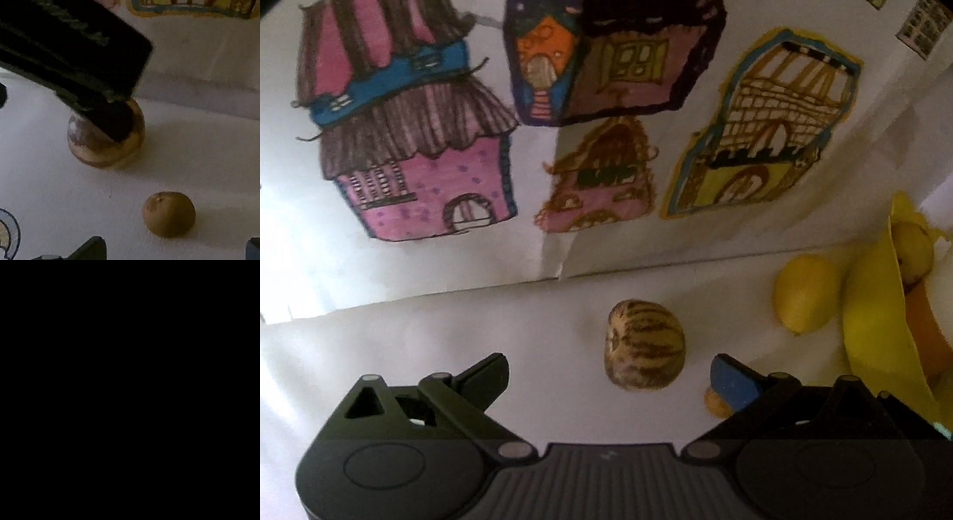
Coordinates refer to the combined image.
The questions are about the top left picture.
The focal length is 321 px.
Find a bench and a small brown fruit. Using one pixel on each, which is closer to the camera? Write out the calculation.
Bench: pixel (215, 172), depth ~ 21.3 cm
Small brown fruit: pixel (169, 215), depth ~ 17.1 cm
Comparison: 17.1 < 21.3
Closer: small brown fruit
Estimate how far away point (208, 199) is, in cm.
20.0
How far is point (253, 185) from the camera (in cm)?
20.7
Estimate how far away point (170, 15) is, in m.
0.182
